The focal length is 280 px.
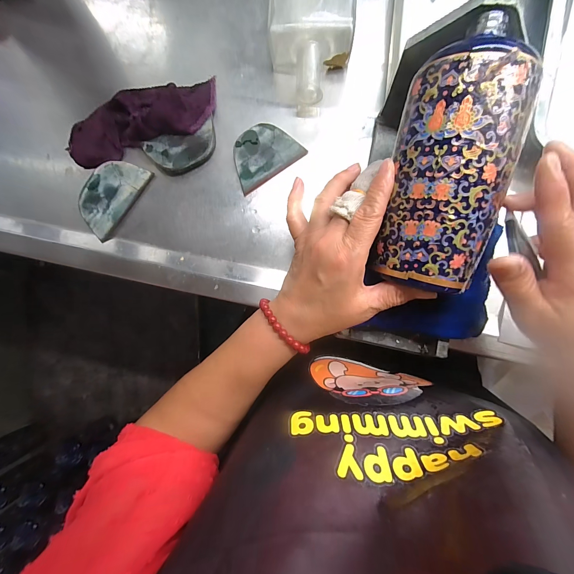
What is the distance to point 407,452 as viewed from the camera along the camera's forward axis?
0.20 metres

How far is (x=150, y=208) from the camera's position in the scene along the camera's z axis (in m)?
0.34

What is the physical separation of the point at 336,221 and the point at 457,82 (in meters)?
0.11

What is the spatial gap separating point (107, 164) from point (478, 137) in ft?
1.20

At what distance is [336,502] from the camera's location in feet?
0.54

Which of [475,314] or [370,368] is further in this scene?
[370,368]

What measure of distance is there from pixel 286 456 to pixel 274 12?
1.350ft

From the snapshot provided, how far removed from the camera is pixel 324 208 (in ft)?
0.78

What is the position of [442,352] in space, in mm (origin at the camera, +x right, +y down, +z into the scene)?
(145, 61, 265)

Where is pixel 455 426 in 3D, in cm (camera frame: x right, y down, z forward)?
(12.4, 10.3, 20.9)

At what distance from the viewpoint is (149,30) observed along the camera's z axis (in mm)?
354

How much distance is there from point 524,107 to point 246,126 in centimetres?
25.9

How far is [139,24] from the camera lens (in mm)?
354

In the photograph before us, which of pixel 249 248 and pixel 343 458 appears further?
pixel 249 248

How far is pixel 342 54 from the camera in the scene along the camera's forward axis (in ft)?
1.03

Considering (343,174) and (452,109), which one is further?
(343,174)

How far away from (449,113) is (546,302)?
0.468ft

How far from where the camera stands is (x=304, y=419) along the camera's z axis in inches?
8.58

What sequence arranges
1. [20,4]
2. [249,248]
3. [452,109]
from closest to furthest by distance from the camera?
[452,109] < [249,248] < [20,4]

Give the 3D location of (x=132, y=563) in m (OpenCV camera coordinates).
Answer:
(-0.085, 0.151, 0.155)

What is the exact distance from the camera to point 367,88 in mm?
331

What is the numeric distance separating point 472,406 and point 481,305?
0.09 m

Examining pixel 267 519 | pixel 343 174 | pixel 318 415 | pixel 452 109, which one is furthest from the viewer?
pixel 343 174
